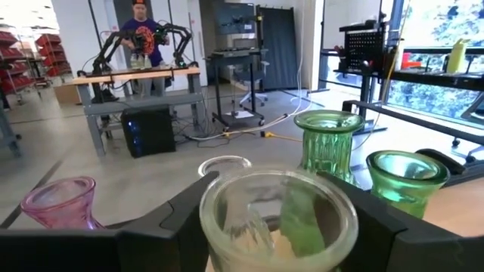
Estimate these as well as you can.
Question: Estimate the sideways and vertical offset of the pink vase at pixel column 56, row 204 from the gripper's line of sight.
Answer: To line the gripper up with the pink vase at pixel column 56, row 204, it should move 12.3 cm left and 3.2 cm down.

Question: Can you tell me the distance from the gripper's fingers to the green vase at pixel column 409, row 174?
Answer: The green vase at pixel column 409, row 174 lies roughly 7.3 cm from the fingertips.

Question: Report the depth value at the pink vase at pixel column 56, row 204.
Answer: Relative to the camera, the pink vase at pixel column 56, row 204 sits at a depth of 14.6 cm.

